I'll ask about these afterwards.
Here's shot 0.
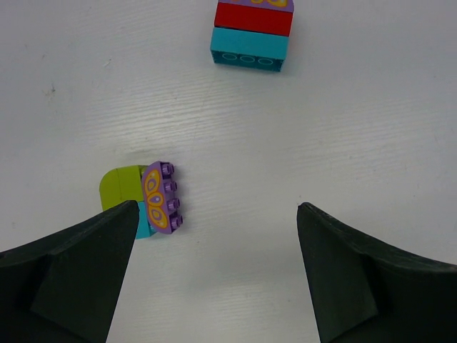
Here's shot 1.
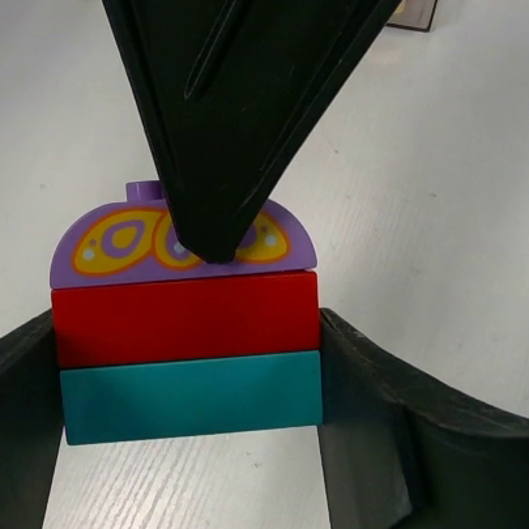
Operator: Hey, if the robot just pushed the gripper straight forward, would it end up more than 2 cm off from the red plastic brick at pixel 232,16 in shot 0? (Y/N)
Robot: Y.
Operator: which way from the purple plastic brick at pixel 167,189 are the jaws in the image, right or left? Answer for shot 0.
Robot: Right.
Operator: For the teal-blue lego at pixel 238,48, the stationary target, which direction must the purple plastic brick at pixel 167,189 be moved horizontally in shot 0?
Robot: Right.
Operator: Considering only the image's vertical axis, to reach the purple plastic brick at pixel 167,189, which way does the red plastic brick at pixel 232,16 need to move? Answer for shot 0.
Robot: Down.
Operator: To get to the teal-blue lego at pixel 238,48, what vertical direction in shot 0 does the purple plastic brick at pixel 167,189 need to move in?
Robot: Up.
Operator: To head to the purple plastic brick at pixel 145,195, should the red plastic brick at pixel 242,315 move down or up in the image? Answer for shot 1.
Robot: Up.
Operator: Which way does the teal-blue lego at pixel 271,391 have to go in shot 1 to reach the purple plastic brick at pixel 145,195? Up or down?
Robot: Up.
